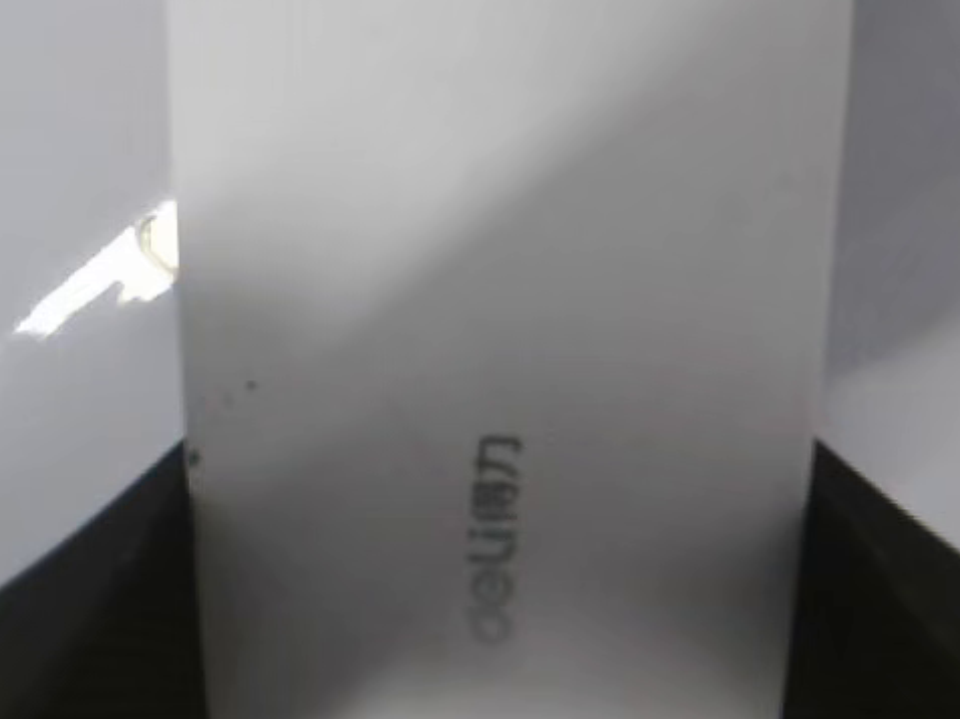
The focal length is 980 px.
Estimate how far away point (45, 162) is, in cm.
15.7
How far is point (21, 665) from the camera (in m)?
0.071
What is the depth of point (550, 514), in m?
0.095
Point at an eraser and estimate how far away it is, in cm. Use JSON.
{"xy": [508, 337], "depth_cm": 9.1}
